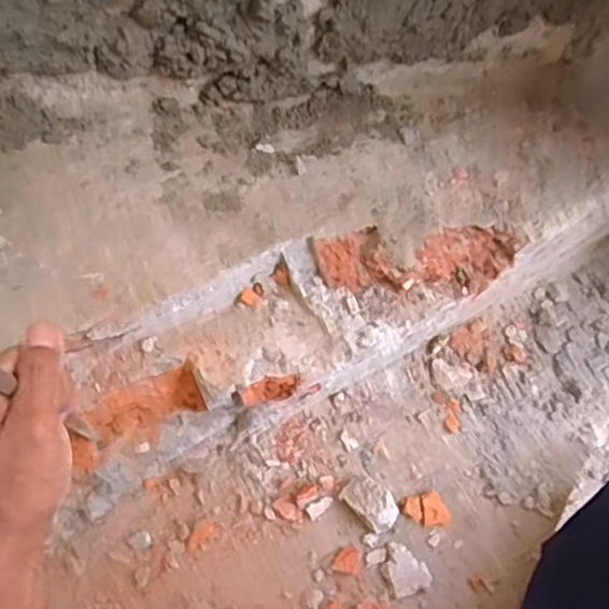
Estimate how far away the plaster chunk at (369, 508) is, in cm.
57.9
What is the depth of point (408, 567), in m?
0.562
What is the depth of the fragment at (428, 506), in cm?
58.9
